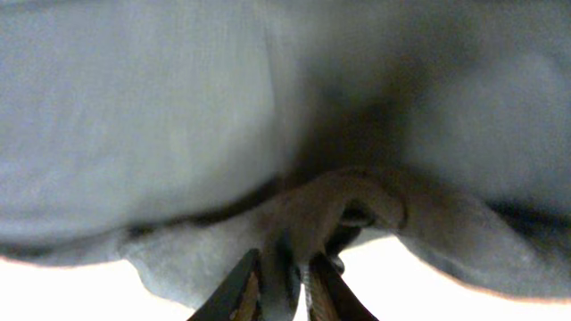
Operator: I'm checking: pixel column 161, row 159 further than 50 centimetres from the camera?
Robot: No
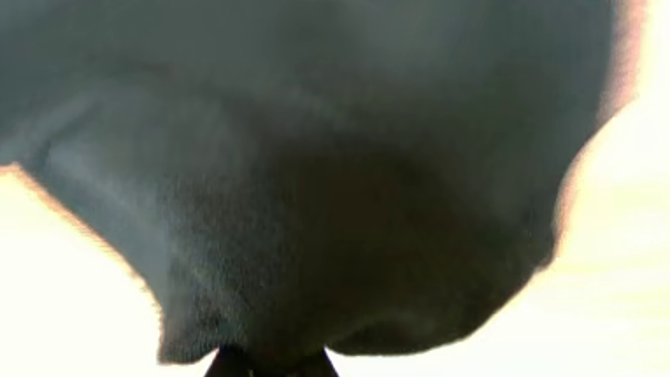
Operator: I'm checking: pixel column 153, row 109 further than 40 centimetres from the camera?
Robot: No
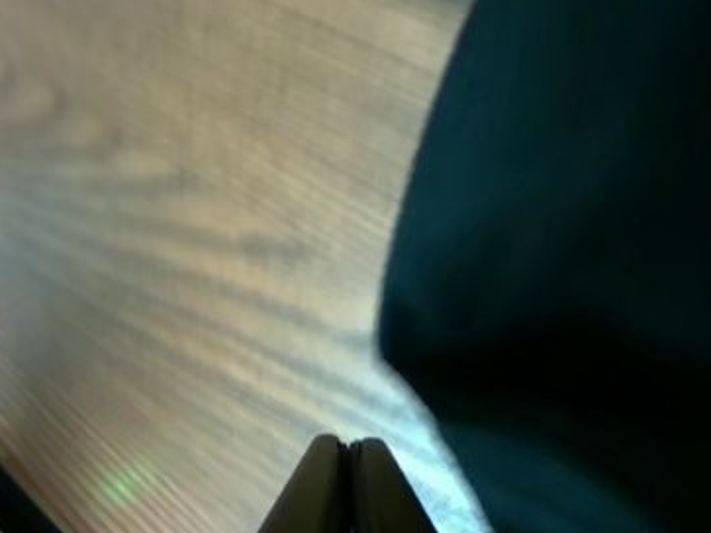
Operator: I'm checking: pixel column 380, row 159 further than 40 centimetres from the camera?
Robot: No
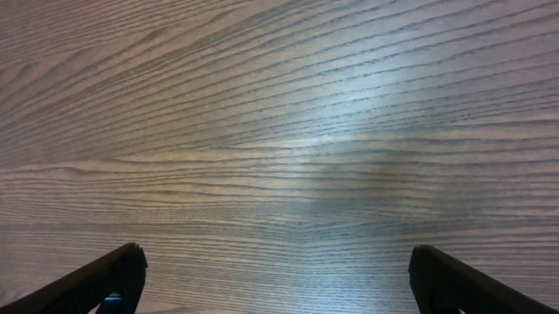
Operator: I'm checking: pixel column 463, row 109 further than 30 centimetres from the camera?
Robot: No
